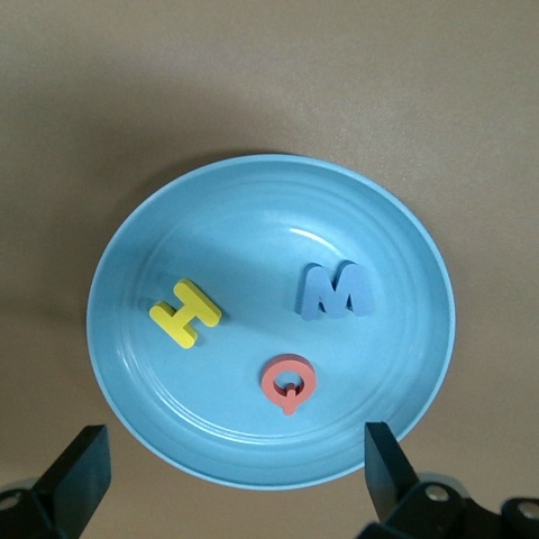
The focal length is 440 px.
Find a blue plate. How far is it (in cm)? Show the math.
Location: (239, 227)
Edge pixels: (88, 322), (454, 322)
Apparent size = 454 - 88 = 366 px
Physical size: about 19.4 cm
Depth = focal length * physical size / apparent size = 440 * 19.4 / 366 = 23.3 cm
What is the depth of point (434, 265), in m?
0.224
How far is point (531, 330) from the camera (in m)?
0.261
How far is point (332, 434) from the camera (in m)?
0.266
